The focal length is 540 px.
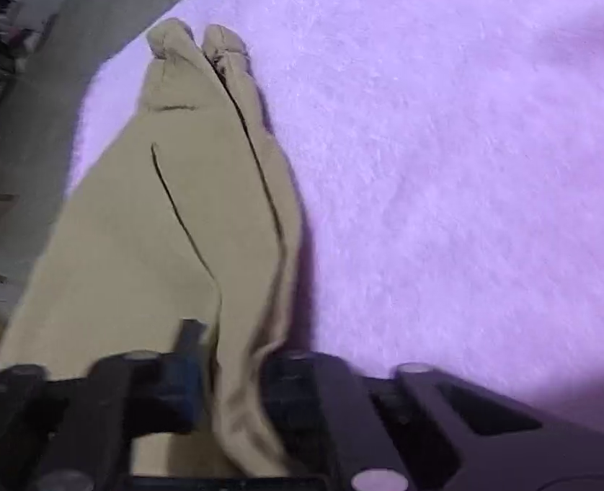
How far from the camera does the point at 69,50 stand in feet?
7.528

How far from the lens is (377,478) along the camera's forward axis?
6.1cm

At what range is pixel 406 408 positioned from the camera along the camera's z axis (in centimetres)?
8.1

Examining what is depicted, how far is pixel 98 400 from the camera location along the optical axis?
0.250ft

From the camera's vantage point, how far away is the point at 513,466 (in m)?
0.063

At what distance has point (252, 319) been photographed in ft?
0.441

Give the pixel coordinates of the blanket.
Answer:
(503,65)

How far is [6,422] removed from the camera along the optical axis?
66 millimetres

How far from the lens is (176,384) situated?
3.60 inches

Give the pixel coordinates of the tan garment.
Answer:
[193, 173]
